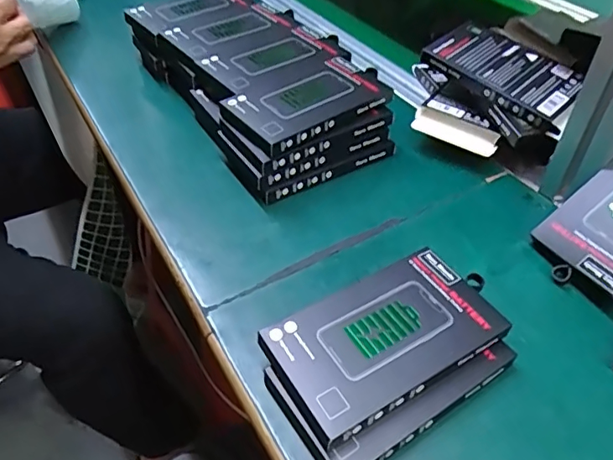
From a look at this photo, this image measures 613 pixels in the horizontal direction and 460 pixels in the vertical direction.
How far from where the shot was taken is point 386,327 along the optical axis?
30.8 centimetres

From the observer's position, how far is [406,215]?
419mm

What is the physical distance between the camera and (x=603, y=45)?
34.8cm

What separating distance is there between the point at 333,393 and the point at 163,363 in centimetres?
96.8

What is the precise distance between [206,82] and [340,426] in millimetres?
345

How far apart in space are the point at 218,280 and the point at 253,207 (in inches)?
3.05

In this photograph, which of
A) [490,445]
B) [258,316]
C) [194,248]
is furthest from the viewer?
[194,248]

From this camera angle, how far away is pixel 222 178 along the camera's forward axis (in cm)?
45.4

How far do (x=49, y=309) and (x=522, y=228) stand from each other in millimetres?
609

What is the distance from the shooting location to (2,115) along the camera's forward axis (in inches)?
36.59

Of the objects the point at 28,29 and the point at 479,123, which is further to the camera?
the point at 28,29

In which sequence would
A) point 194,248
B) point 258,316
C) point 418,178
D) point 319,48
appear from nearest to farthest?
point 258,316 < point 194,248 < point 418,178 < point 319,48

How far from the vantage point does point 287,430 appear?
0.297 meters

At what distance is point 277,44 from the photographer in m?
0.507

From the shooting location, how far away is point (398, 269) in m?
0.340

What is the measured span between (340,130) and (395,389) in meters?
0.230

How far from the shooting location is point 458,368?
301 millimetres

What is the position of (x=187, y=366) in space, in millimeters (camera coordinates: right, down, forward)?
(-270, 309, 1169)

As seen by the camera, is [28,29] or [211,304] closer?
[211,304]

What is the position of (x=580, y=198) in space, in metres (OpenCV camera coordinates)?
(0.203, -0.023, 0.382)

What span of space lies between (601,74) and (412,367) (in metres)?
0.245

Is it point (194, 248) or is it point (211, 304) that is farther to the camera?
point (194, 248)

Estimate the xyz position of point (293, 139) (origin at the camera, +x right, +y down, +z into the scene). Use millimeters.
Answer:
(-10, -71, 408)
